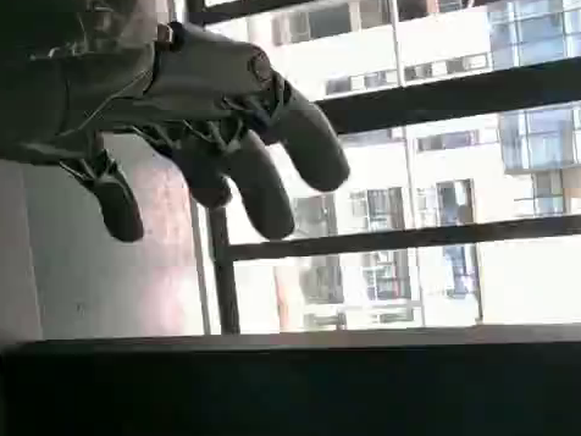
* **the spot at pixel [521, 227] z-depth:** 74.5 inches
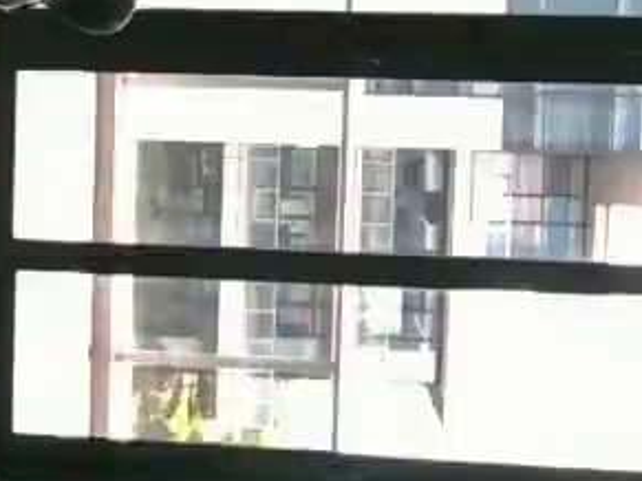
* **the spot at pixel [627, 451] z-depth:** 82.0 inches
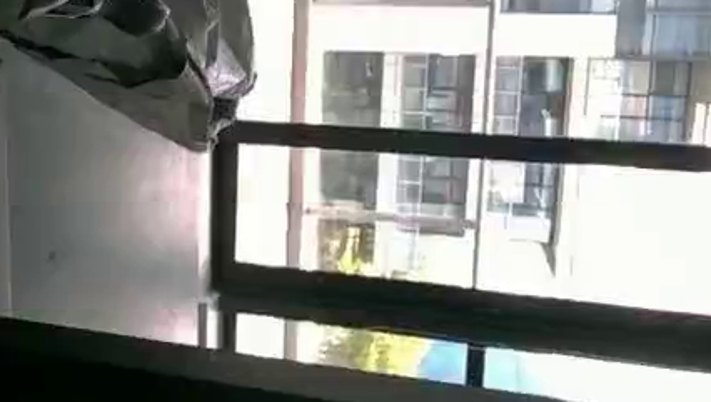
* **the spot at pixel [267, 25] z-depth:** 85.1 inches
